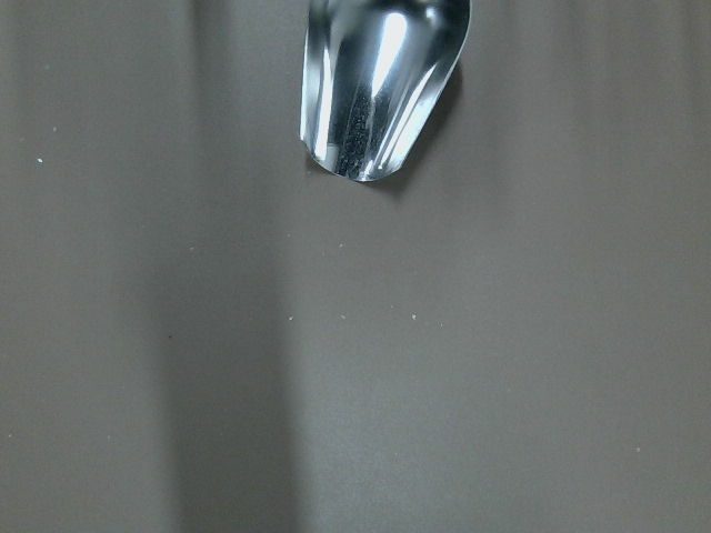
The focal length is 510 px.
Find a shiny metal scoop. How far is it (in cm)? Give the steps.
Pixel: (381, 58)
Endpoints: (302, 84), (441, 92)
Span in the image = sqrt((441 - 302)^2 + (92 - 84)^2) = 139 px
Physical span: about 8.7 cm
Depth = focal length * physical span / span in the image = 510 * 8.7 / 139 = 31.9 cm
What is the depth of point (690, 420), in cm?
34.7
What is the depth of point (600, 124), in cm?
34.3
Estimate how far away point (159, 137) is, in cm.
34.7
